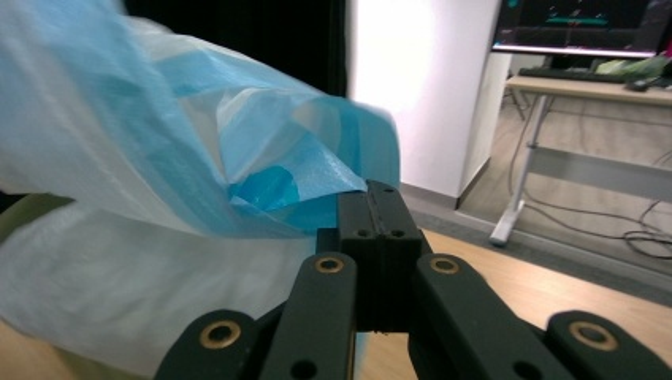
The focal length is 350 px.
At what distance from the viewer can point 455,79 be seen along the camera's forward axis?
1630 millimetres

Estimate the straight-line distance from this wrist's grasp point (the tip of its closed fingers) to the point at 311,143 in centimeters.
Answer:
3.1

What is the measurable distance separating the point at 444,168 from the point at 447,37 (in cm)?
64.3

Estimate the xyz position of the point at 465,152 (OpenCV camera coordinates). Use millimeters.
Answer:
(658, -186, 1742)

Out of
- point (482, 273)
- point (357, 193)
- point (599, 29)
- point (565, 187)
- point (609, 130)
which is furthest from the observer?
point (609, 130)

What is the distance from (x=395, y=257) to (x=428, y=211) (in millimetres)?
1846

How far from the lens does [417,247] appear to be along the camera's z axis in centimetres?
7.8

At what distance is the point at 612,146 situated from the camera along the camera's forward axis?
2809 millimetres

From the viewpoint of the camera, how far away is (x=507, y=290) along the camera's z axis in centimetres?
43.7

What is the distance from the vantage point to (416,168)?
6.247 ft

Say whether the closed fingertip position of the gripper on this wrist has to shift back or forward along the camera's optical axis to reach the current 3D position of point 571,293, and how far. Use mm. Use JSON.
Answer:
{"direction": "forward", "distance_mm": 323}

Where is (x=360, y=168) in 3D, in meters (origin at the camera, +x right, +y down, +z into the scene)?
(0.010, -0.008, 0.132)

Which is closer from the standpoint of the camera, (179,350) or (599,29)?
(179,350)

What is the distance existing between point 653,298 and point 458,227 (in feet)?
2.494

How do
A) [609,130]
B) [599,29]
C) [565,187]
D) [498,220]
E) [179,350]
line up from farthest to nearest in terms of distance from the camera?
[609,130], [565,187], [498,220], [599,29], [179,350]

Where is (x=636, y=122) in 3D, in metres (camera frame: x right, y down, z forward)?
(3.059, -0.680, 3.474)

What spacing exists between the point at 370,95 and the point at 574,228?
1249 mm

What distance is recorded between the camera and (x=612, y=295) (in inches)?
17.07

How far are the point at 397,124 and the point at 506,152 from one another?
1.270 metres

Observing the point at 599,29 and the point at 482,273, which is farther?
the point at 599,29

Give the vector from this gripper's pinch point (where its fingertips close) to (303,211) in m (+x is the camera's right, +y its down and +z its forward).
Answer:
(-0.020, 0.001, 0.011)

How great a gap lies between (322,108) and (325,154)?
1.8 cm

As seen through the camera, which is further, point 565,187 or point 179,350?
point 565,187

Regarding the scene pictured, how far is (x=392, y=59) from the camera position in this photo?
68.23 inches

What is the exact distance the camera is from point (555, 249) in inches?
61.72

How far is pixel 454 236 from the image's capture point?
1.639 metres

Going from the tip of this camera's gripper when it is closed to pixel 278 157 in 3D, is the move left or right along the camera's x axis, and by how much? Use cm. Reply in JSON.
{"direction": "left", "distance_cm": 3.0}
